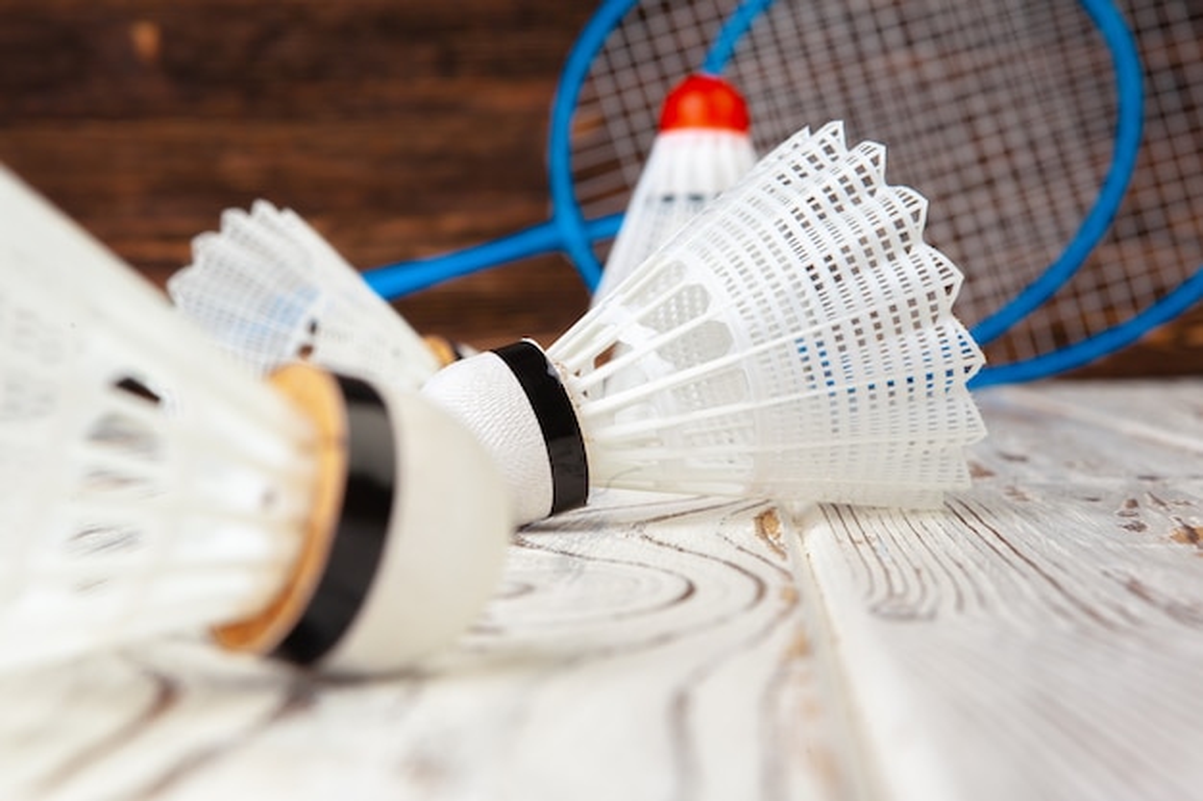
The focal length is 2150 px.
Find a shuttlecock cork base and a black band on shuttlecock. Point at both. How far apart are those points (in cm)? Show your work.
Shuttlecock cork base: pixel (379, 534), depth ≈ 19.7 cm
Black band on shuttlecock: pixel (350, 531), depth ≈ 19.6 cm
Offset across the image ≈ 0.3 cm
Depth offset = 19.7 − 19.6 = 0.1 cm
Straight-line distance = √(offset across the image² + depth offset²) = √(0.3² + 0.1²) = 0.3 cm
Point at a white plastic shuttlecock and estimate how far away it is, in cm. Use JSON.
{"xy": [750, 354], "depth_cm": 29.7}
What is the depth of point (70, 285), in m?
0.19
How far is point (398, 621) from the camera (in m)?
0.20
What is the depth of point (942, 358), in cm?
29.8
